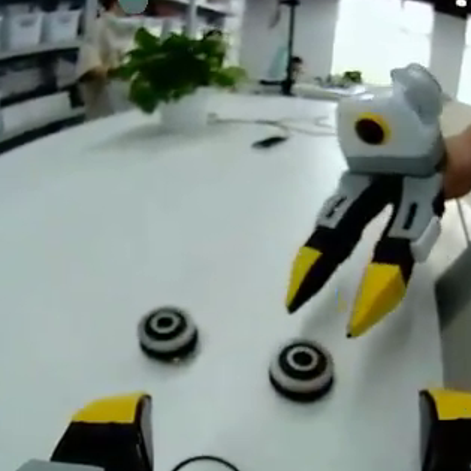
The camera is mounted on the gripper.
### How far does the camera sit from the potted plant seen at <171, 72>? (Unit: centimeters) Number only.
67.5

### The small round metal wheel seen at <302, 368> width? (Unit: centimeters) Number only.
3.9

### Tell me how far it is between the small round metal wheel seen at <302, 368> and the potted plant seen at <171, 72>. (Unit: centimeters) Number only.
76.8

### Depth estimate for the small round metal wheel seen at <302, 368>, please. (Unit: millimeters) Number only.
185

